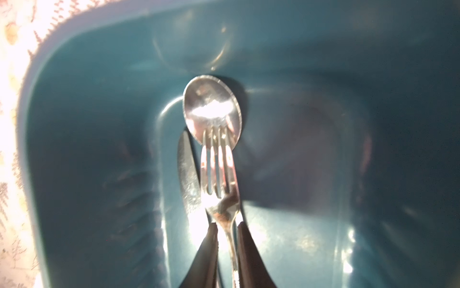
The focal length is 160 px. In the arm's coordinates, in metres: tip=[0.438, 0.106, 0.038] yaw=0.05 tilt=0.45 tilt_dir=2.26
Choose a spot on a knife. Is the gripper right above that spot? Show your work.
Knife: at (187, 179)
Going straight down, the gripper lands at: (231, 219)
Error right in the picture ≈ -0.034 m
Error up in the picture ≈ 0.021 m
Picture right, in the arm's axes = (cos(yaw), sin(yaw)) = (cos(0.05), sin(0.05)) = (0.999, 0.050)
Picture up, in the arm's axes = (-sin(yaw), cos(yaw)) = (-0.050, 0.999)
Move = error right × picture right + error up × picture up = -0.034 × (0.999, 0.050) + 0.021 × (-0.050, 0.999) = (-0.035, 0.019) m
New position = tip + move = (0.438, 0.106) + (-0.035, 0.019) = (0.403, 0.125) m
Distance to move = √((-0.035)² + 0.019²) = 0.040 m
Lined up (within 0.02 m)? 0.040 ≥ 0.02, so no
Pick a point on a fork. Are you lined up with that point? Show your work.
Fork: at (218, 179)
Going straight down, the gripper lands at: (231, 219)
Error right in the picture ≈ -0.010 m
Error up in the picture ≈ 0.024 m
Picture right, in the arm's axes = (cos(yaw), sin(yaw)) = (cos(0.05), sin(0.05)) = (0.999, 0.050)
Picture up, in the arm's axes = (-sin(yaw), cos(yaw)) = (-0.050, 0.999)
Move = error right × picture right + error up × picture up = -0.010 × (0.999, 0.050) + 0.024 × (-0.050, 0.999) = (-0.011, 0.023) m
New position = tip + move = (0.438, 0.106) + (-0.011, 0.023) = (0.427, 0.129) m
Distance to move = √((-0.011)² + 0.023²) = 0.025 m
Lined up (within 0.02 m)? 0.025 ≥ 0.02, so no
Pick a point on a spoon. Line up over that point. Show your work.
Spoon: at (211, 110)
Going straight down, the gripper lands at: (231, 219)
Error right in the picture ≈ -0.012 m
Error up in the picture ≈ 0.067 m
Picture right, in the arm's axes = (cos(yaw), sin(yaw)) = (cos(0.05), sin(0.05)) = (0.999, 0.050)
Picture up, in the arm's axes = (-sin(yaw), cos(yaw)) = (-0.050, 0.999)
Move = error right × picture right + error up × picture up = -0.012 × (0.999, 0.050) + 0.067 × (-0.050, 0.999) = (-0.015, 0.066) m
New position = tip + move = (0.438, 0.106) + (-0.015, 0.066) = (0.423, 0.172) m
Distance to move = √((-0.015)² + 0.066²) = 0.068 m
Lined up before the move (within 0.02 m)? 0.068 ≥ 0.02, so no
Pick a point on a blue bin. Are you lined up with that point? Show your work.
Blue bin: at (74, 129)
Going straight down, the gripper lands at: (231, 219)
Error right in the picture ≈ -0.061 m
Error up in the picture ≈ 0.057 m
Picture right, in the arm's axes = (cos(yaw), sin(yaw)) = (cos(0.05), sin(0.05)) = (0.999, 0.050)
Picture up, in the arm's axes = (-sin(yaw), cos(yaw)) = (-0.050, 0.999)
Move = error right × picture right + error up × picture up = -0.061 × (0.999, 0.050) + 0.057 × (-0.050, 0.999) = (-0.064, 0.054) m
New position = tip + move = (0.438, 0.106) + (-0.064, 0.054) = (0.374, 0.160) m
Distance to move = √((-0.064)² + 0.054²) = 0.084 m
Lined up (within 0.02 m)? 0.084 ≥ 0.02, so no
